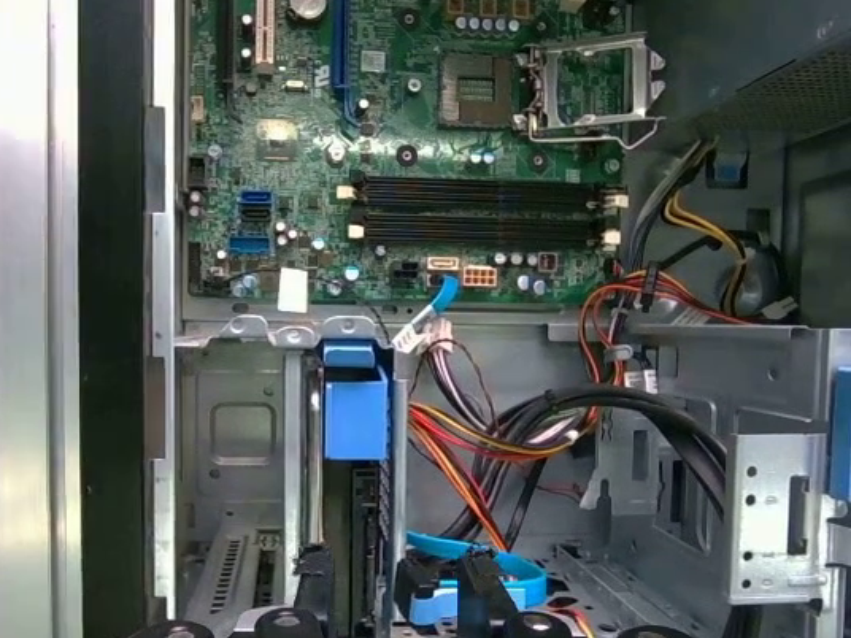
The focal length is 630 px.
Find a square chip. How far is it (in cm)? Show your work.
Pixel: (475, 100)
Edge pixels: (475, 128), (478, 53)
Apparent span = sqrt((478 - 475)^2 + (128 - 53)^2) = 75 px
Real span ≈ 4.2 cm
Depth = focal length * real span / apparent span = 630 * 4.2 / 75 = 35.3 cm
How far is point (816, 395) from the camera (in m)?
0.22
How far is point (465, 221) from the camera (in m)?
0.35
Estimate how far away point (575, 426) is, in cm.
32.6
